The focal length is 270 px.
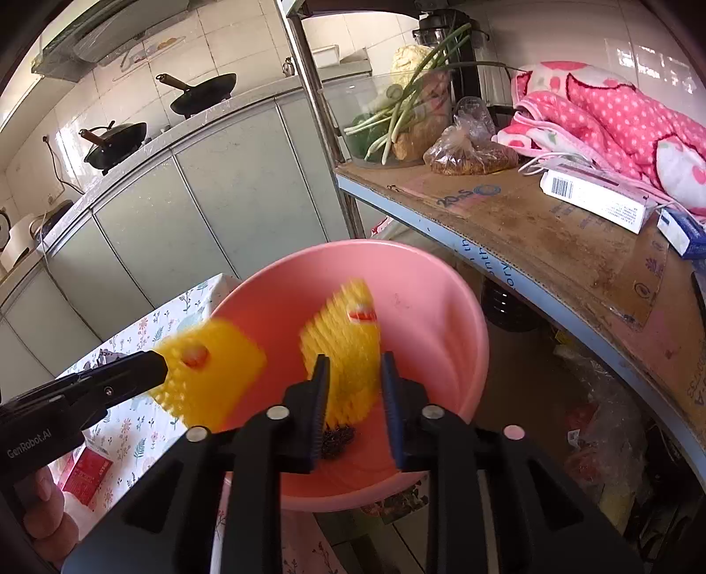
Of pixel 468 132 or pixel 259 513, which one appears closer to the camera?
pixel 259 513

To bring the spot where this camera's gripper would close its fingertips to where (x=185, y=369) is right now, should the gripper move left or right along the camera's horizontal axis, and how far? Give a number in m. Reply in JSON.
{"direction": "left", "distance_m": 0.098}

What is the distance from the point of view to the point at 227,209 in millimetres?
884

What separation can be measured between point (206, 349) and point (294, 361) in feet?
0.500

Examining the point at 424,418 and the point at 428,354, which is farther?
the point at 428,354

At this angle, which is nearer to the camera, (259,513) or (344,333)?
(259,513)

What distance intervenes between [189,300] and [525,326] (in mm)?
656

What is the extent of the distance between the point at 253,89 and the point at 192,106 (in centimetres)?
34.2

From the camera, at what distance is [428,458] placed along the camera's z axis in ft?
0.209

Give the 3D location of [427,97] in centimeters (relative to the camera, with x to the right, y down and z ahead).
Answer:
(11.1, -29.1, 32.1)

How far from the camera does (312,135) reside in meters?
0.869

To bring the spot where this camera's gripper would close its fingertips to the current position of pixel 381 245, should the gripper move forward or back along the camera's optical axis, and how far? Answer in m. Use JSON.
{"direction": "forward", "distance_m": 0.113}

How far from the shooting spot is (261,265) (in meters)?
1.063

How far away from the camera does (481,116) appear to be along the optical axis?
344 mm

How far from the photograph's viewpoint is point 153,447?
6.85 inches

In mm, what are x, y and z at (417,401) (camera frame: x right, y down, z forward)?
(22, 38, 87)

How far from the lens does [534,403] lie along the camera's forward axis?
0.394 meters

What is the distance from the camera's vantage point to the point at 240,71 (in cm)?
99.0

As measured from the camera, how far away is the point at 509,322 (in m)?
0.554

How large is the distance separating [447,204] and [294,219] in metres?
0.845

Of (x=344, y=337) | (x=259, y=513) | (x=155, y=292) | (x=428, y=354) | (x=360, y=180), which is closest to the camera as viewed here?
(x=259, y=513)

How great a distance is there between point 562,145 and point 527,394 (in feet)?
1.416

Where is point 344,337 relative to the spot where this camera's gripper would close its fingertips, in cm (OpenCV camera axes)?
(-0.6, -1.4, 0.3)

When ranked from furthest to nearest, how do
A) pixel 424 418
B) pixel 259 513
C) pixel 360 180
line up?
pixel 360 180, pixel 424 418, pixel 259 513

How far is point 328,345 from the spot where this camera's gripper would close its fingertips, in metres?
0.017

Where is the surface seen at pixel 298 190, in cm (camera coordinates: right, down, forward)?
(-20.9, -38.1, 96.4)

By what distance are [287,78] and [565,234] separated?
0.959 m
